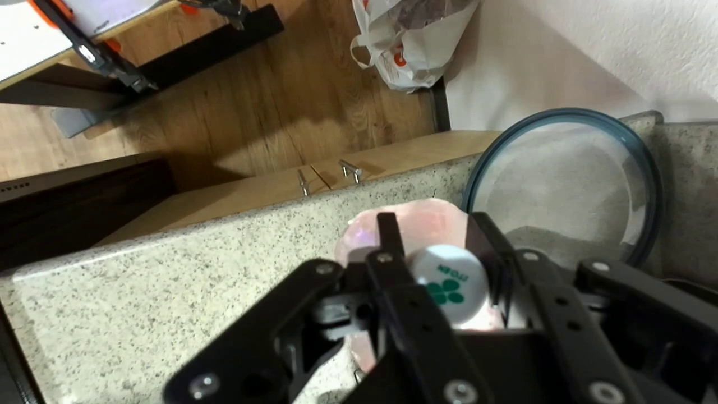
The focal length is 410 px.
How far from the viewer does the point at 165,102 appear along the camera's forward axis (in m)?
1.236

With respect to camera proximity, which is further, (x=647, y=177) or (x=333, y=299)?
(x=647, y=177)

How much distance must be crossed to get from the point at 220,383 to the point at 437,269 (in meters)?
0.093

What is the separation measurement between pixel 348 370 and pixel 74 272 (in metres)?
0.357

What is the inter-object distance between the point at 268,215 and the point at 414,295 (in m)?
0.421

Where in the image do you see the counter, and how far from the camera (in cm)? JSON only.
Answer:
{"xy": [168, 303], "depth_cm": 50.1}

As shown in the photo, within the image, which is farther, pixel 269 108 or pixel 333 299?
pixel 269 108

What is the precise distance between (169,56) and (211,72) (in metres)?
0.134

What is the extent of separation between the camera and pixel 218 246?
50.0 centimetres

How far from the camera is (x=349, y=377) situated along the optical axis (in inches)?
22.23

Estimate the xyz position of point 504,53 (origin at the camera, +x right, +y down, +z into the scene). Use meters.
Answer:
(0.326, -0.341, 0.936)

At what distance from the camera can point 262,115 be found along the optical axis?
129.5cm

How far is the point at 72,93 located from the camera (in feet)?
2.714

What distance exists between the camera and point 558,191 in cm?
56.5

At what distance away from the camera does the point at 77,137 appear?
3.962 feet

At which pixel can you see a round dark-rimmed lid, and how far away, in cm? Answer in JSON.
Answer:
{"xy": [566, 180], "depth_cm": 56.3}

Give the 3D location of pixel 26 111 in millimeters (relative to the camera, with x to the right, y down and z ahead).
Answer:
(-956, -261, 1174)

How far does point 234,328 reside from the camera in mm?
96

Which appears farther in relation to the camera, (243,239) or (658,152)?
(658,152)
